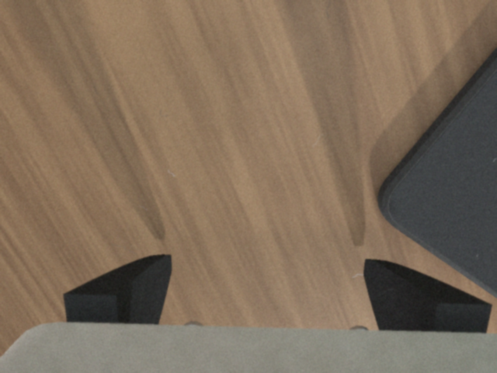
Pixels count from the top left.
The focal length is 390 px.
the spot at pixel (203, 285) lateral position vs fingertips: left 2.4 cm
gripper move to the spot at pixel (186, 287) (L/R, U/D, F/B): left 3.1 cm, then down 1.3 cm, then forward 0.5 cm
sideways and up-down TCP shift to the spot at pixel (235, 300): left 1.2 cm, then down 1.8 cm
